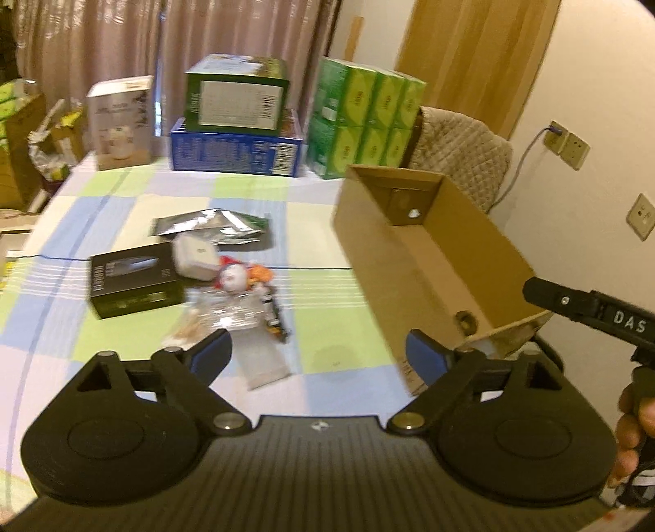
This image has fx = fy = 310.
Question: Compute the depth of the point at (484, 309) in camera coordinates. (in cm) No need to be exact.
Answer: Somewhere near 47 cm.

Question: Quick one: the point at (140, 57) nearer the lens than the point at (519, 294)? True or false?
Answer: false

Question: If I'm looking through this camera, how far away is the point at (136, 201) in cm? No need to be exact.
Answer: That's 49 cm.

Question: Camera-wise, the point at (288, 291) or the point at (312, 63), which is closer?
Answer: Going with the point at (288, 291).

